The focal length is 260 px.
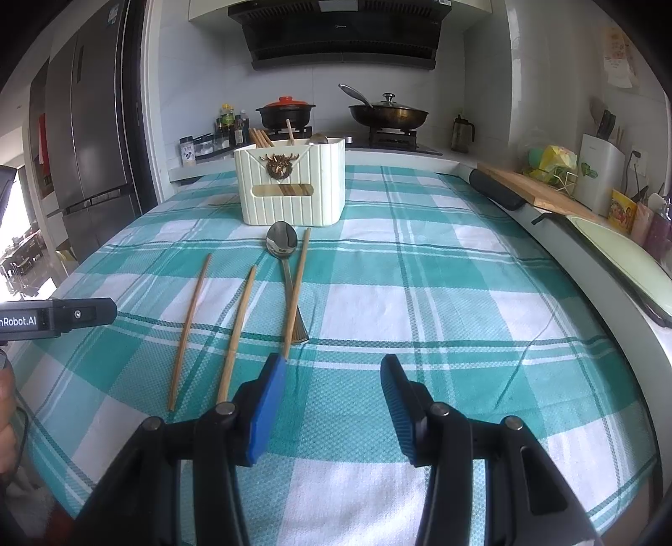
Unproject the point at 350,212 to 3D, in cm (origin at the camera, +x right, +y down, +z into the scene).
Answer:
(3.3, -13.4, 43.2)

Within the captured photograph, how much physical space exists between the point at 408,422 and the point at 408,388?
0.056 ft

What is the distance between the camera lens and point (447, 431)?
63 millimetres

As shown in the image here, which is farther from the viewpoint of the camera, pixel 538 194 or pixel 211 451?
pixel 538 194

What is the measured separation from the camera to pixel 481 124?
82.6 centimetres

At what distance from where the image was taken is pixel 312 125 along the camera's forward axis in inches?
44.97

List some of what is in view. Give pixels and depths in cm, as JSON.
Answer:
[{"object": "spoon", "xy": [282, 241], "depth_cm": 31.9}, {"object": "checked counter", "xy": [463, 303], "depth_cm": 23.9}, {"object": "cream holder", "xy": [290, 184], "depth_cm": 35.0}]

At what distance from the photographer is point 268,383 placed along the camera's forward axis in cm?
9.2

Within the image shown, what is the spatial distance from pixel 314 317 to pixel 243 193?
25.5 cm

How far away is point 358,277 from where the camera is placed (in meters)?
0.278

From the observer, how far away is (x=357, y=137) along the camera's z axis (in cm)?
115.9

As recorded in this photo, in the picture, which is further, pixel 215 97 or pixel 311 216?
pixel 215 97

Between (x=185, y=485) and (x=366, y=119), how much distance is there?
3.550ft

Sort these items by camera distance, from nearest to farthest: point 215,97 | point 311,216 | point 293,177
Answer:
point 293,177, point 311,216, point 215,97

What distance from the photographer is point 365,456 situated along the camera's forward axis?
0.429 feet

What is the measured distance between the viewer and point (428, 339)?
0.673 ft

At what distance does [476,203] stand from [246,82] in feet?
4.276

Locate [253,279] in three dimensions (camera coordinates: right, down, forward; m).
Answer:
(-0.085, -0.013, 0.274)
